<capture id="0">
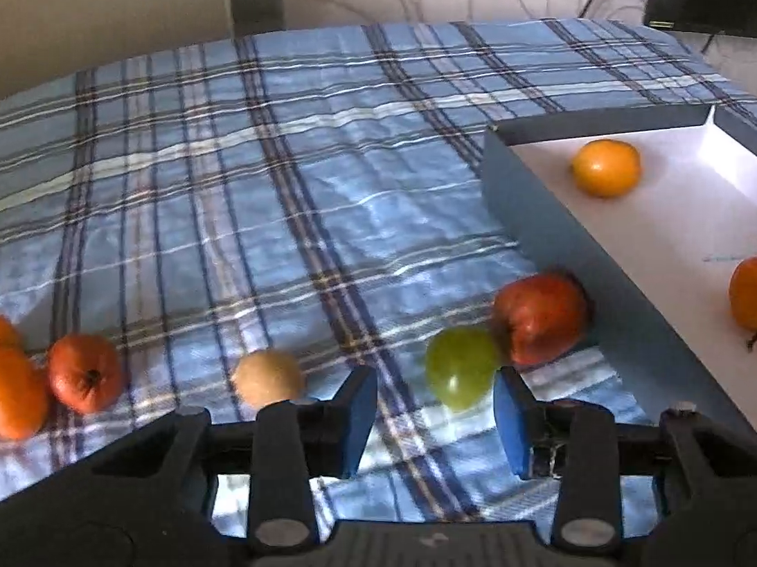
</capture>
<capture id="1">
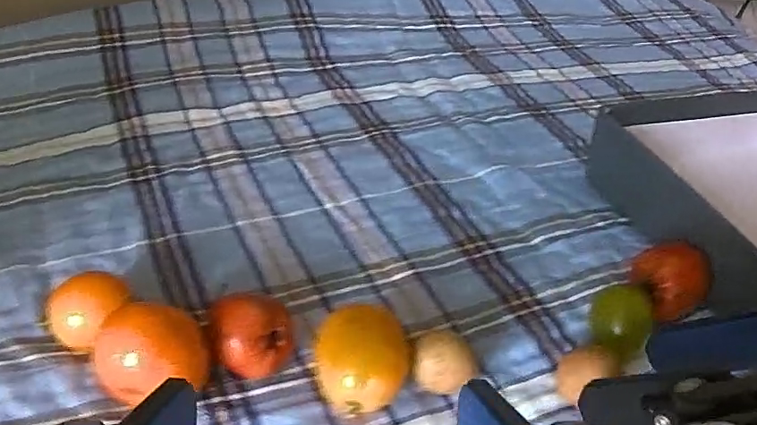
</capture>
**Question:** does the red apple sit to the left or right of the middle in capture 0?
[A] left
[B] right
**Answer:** [B] right

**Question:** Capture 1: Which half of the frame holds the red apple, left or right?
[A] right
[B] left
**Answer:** [B] left

